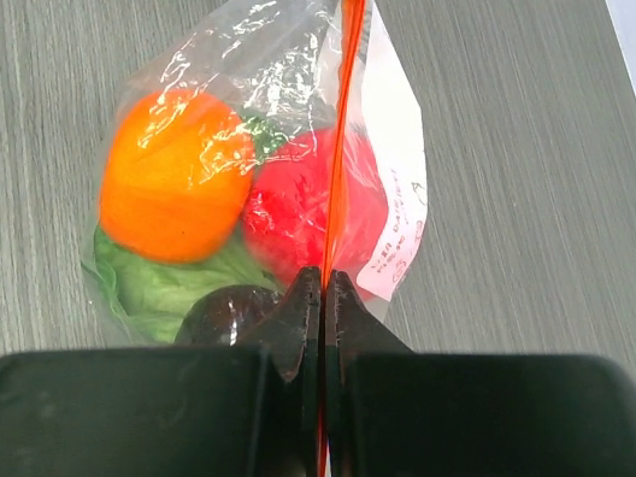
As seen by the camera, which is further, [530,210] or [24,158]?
[530,210]

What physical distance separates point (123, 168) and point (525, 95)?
1.486 ft

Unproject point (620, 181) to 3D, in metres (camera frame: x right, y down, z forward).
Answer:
(0.353, -0.067, 0.531)

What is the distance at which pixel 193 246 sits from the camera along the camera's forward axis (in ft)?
0.621

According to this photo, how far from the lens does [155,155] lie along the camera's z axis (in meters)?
0.177

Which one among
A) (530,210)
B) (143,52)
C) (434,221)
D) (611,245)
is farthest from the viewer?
(611,245)

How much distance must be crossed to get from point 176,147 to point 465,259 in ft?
1.007

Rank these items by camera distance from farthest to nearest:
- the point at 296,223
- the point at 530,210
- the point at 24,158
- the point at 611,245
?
1. the point at 611,245
2. the point at 530,210
3. the point at 24,158
4. the point at 296,223

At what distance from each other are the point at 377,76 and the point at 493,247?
0.296m

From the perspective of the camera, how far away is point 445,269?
15.99 inches

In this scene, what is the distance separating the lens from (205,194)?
180 millimetres

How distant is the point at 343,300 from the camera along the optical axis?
11.2 cm

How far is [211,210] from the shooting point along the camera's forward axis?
183 millimetres

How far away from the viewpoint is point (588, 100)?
1.764 ft

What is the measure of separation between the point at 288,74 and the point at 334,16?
2.8cm

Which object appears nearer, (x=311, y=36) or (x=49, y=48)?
(x=311, y=36)

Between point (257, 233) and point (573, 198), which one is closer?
point (257, 233)

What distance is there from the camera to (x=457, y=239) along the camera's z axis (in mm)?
417

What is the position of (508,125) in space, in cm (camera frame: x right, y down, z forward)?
(19.7, -11.6, 47.5)

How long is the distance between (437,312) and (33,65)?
0.347m

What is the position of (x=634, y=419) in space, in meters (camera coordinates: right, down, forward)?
(0.022, 0.013, 0.032)

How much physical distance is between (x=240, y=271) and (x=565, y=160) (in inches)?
17.23

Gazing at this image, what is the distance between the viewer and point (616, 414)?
0.032m
